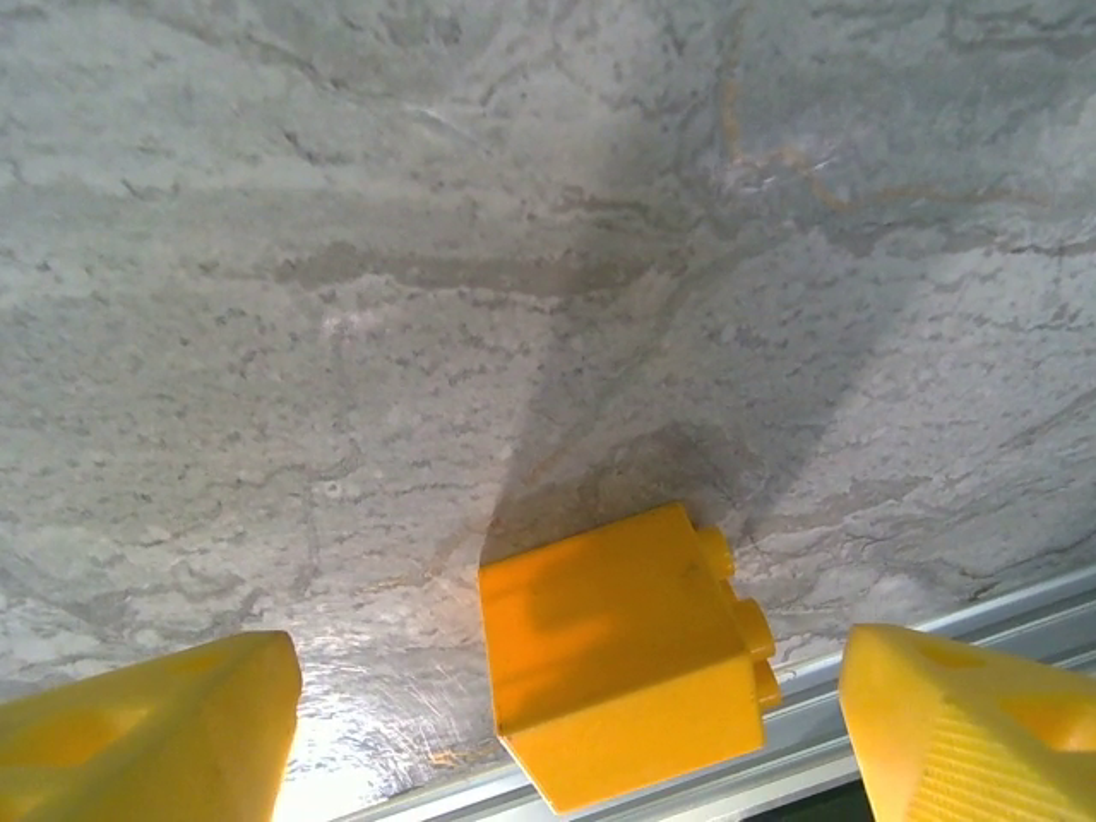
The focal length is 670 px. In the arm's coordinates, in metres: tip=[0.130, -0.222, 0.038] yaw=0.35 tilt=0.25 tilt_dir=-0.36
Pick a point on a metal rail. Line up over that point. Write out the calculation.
Metal rail: at (959, 625)
Spot straight below the gripper: (533, 523)
Gap right in the picture ≈ 0.104 m
Gap up in the picture ≈ -0.056 m
Picture right, in the arm's axes = (cos(yaw), sin(yaw)) = (cos(0.35), sin(0.35)) = (0.939, 0.343)
Picture up, in the arm's axes = (-sin(yaw), cos(yaw)) = (-0.343, 0.939)
Move = gap right * picture right + gap up * picture up = 0.104 * (0.939, 0.343) + (-0.056) * (-0.343, 0.939) = (0.117, -0.017) m
New position = tip + move = (0.130, -0.222) + (0.117, -0.017) = (0.247, -0.239) m
Length of the move = sqrt(0.117^2 + (-0.017)^2) = 0.118 m
Lined up to begin with (within 0.02 m)? 0.118 >= 0.02, so no
